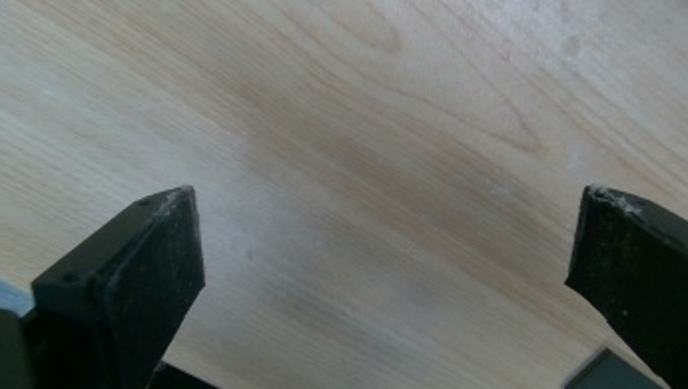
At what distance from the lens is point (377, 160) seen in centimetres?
12.1

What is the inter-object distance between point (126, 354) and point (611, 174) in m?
0.120

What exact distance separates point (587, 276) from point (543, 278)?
0.125ft

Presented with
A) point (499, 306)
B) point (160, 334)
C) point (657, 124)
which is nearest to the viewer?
point (160, 334)

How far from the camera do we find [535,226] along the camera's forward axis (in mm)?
121

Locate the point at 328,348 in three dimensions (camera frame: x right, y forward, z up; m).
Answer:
(-0.005, 0.142, -0.050)

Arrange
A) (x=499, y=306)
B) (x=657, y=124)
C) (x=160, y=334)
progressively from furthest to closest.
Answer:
(x=499, y=306), (x=657, y=124), (x=160, y=334)

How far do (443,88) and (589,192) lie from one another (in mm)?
45

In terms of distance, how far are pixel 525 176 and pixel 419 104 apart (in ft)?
0.116

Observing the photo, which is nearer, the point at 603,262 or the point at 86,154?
the point at 603,262

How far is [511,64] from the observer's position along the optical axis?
11.1 centimetres

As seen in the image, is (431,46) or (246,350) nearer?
(431,46)

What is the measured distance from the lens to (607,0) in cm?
10.5

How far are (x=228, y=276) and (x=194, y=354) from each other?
32 millimetres

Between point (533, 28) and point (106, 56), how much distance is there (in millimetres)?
111

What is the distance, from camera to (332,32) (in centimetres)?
11.1

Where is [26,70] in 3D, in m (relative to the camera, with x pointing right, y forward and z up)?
(-0.084, 0.118, 0.033)

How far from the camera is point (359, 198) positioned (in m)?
0.125

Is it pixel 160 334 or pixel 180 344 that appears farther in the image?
pixel 180 344

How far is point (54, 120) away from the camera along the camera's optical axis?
12.2 cm

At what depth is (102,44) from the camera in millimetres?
115

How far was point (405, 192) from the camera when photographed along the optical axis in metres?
0.123

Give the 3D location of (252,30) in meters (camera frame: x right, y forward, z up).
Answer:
(-0.023, 0.112, 0.042)
